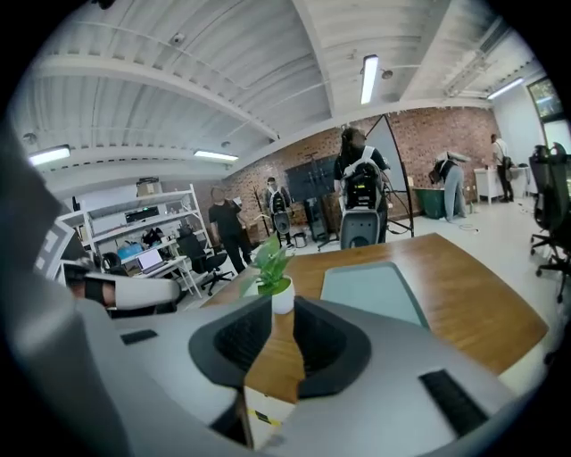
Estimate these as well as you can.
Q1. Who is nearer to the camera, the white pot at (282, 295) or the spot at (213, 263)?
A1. The white pot at (282, 295).

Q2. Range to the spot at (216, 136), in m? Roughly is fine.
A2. 2.56 metres.

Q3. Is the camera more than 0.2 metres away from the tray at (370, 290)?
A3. Yes.

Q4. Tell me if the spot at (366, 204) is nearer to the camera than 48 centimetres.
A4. No.

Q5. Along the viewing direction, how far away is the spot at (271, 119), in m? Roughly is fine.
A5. 2.61 metres.

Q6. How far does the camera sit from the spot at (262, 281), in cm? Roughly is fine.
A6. 35 centimetres.

